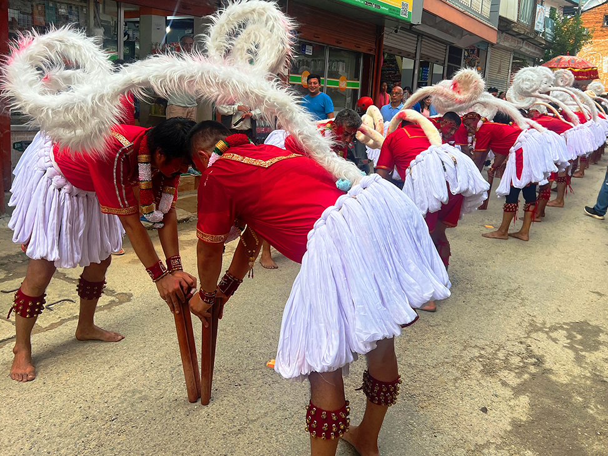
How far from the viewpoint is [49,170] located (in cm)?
270

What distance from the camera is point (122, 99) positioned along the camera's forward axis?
2.09 m

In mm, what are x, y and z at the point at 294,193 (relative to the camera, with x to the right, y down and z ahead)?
(-34, -129, 1911)

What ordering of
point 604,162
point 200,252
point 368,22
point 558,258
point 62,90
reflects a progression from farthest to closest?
point 604,162
point 368,22
point 558,258
point 62,90
point 200,252

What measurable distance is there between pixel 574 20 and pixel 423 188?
2785 cm

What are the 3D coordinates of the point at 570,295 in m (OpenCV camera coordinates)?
(2.33, 0.59, 4.52)

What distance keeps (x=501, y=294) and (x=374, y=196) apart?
3.07 m

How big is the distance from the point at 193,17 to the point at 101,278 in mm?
5566

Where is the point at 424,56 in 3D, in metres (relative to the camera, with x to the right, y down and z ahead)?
(3.72, -5.30, 15.83)

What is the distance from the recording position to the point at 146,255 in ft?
7.73

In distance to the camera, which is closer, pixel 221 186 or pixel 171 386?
pixel 221 186

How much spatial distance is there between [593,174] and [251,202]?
13204mm

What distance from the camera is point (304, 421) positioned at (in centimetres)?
248

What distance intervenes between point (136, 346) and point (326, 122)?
7.62 feet

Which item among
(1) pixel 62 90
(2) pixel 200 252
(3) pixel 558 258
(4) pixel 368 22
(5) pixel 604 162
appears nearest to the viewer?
(2) pixel 200 252

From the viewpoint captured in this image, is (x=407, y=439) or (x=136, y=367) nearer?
(x=407, y=439)

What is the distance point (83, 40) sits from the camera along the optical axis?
2.47 meters

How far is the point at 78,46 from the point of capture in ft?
7.95

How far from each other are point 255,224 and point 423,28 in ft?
46.1

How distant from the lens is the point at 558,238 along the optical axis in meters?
6.53

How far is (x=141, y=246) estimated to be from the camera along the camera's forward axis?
7.74 feet

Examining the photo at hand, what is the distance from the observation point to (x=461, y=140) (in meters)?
5.97
